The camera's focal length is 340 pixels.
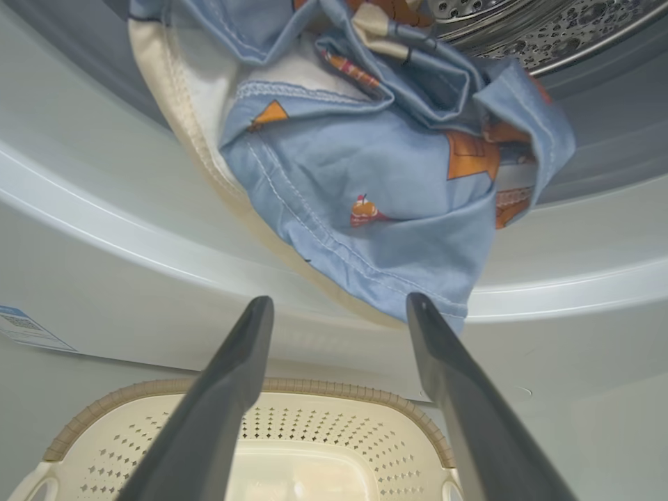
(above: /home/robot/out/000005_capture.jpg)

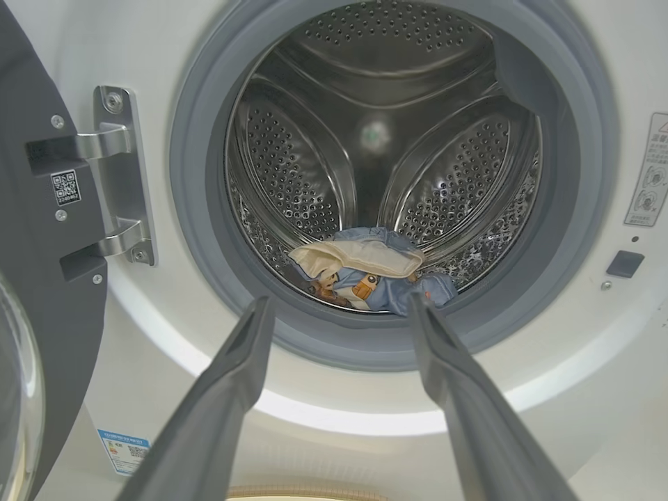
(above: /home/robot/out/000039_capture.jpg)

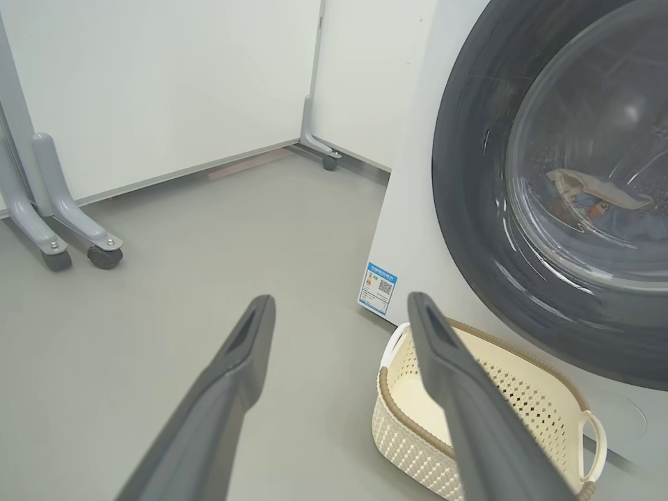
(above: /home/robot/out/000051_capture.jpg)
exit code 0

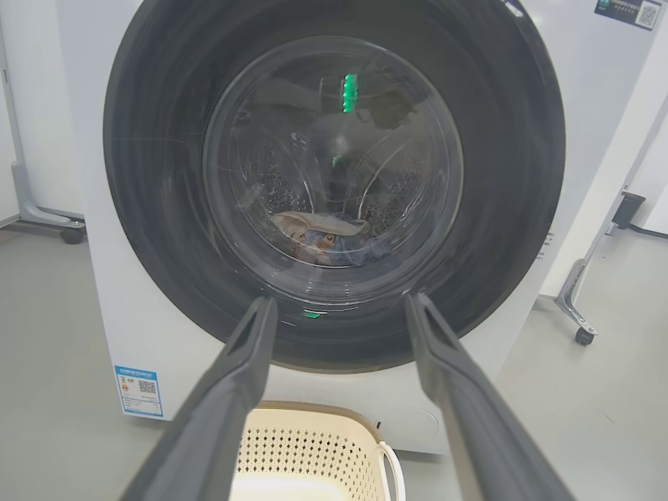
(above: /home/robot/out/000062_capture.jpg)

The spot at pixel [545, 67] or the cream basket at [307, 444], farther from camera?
cream basket at [307, 444]

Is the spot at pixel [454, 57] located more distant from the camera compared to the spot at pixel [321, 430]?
No

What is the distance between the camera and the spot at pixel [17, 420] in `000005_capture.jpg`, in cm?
26.1

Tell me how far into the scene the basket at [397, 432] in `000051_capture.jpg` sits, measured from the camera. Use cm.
41.3

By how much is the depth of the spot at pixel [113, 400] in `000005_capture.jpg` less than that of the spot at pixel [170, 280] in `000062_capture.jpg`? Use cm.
16.5

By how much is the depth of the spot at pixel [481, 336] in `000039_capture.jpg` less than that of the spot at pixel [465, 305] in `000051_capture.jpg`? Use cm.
23.9

